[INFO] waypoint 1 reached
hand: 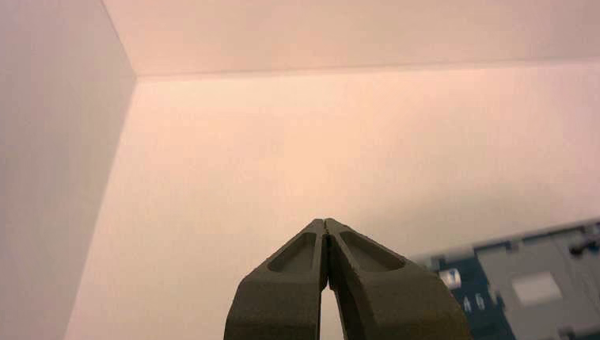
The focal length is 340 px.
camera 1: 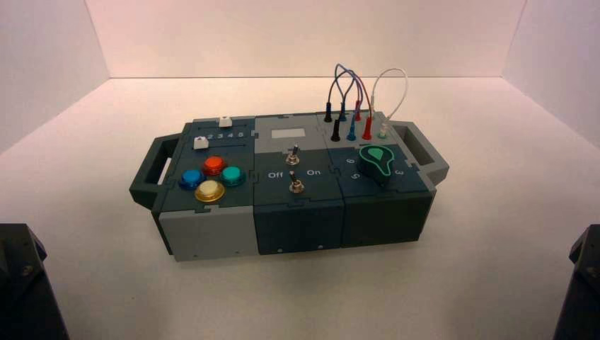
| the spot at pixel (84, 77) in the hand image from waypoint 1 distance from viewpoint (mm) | 495 |
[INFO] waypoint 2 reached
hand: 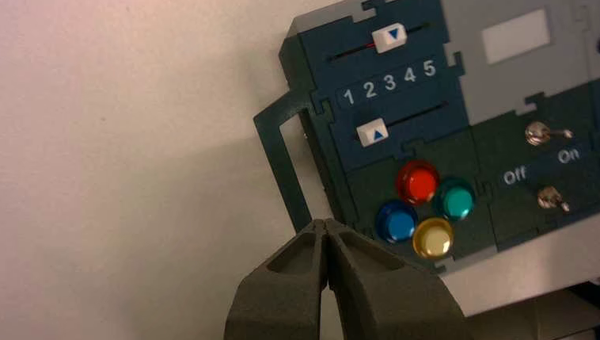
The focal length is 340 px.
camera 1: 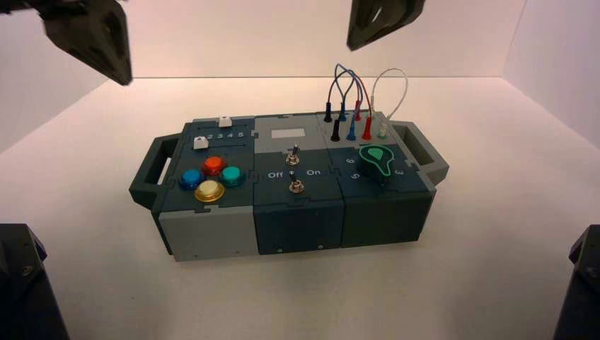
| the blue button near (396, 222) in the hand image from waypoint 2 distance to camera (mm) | 248 |
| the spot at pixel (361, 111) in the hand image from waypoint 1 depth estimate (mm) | 617 |
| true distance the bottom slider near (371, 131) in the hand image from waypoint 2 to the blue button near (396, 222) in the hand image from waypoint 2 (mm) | 70 |
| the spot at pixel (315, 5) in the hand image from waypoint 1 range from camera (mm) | 573 |
